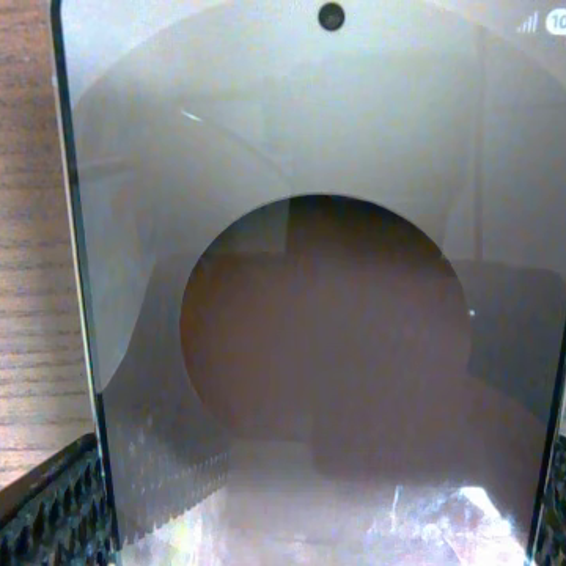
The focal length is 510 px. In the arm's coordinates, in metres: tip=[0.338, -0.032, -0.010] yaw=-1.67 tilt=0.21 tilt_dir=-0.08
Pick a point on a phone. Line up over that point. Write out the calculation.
Phone: pixel (332, 283)
Where the gripper would land: (330, 464)
Error right in the picture ≈ 0.000 m
Error up in the picture ≈ 0.037 m
Picture right, in the arm's axes = (cos(yaw), sin(yaw)) = (cos(-1.67), sin(-1.67)) = (-0.099, -0.995)
Picture up, in the arm's axes = (-sin(yaw), cos(yaw)) = (0.995, -0.099)
Move = error right * picture right + error up * picture up = 0.000 * (-0.099, -0.995) + 0.037 * (0.995, -0.099) = (0.037, -0.004) m
Target = tip + move = (0.338, -0.032) + (0.037, -0.004) = (0.375, -0.036) m
Distance to move = sqrt(0.037^2 + (-0.004)^2) = 0.037 m
Lined up already (within 0.02 m)? 0.037 >= 0.02, so no
